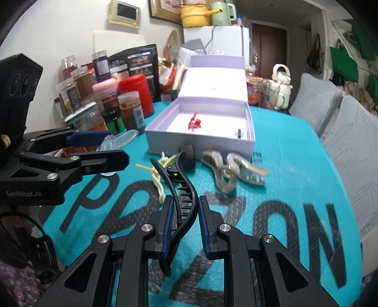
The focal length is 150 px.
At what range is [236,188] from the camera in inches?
9.11

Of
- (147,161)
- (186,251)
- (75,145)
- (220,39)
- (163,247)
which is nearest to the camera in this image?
(163,247)

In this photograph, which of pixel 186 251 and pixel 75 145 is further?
pixel 186 251

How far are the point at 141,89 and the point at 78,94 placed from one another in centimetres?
20.9

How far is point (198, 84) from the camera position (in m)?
0.453

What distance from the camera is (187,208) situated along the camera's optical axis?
0.350 feet

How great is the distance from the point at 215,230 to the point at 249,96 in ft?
1.928

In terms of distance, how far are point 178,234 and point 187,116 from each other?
0.405 m

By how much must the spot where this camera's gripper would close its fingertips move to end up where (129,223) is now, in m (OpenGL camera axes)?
(-0.088, -0.058, -0.068)

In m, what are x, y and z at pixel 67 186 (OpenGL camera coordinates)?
(-0.077, -0.016, -0.069)

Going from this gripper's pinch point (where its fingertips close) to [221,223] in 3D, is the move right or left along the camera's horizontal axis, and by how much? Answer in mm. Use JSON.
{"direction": "right", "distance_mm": 21}

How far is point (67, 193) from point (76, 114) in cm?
18.7

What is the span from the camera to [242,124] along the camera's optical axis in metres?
0.387

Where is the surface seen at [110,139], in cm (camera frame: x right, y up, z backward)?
(-8.0, 2.2, -13.9)

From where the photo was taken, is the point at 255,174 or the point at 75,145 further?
the point at 255,174

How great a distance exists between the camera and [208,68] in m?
0.498

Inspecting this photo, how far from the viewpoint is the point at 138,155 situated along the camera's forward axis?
321mm

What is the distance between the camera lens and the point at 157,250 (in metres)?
0.064

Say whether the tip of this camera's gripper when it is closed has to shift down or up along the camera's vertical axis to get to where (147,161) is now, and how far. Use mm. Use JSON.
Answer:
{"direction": "up", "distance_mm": 35}

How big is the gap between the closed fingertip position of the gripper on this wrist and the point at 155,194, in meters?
0.121

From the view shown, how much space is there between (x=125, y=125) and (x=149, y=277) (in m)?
0.360

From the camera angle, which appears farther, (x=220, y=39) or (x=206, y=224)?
(x=220, y=39)

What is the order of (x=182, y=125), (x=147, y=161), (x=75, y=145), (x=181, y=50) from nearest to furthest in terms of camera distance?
(x=75, y=145)
(x=147, y=161)
(x=182, y=125)
(x=181, y=50)

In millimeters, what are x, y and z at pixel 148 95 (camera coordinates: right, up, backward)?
(-128, 224, -449)

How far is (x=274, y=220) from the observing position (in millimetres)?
177

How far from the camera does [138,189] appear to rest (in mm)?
247

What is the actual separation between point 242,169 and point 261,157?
87 mm
